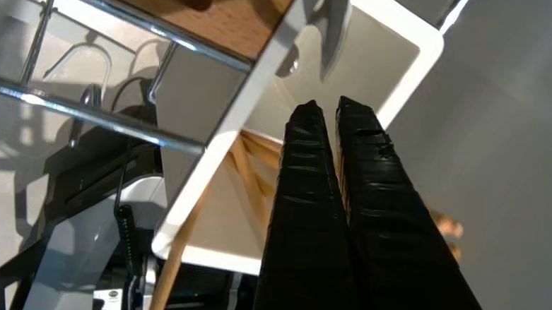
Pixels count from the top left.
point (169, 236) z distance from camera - 22 cm
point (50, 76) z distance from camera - 76 cm
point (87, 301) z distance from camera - 69 cm
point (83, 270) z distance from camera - 67 cm
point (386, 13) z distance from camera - 19 cm
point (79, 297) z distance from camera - 69 cm
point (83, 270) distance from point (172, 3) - 59 cm
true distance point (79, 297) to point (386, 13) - 65 cm
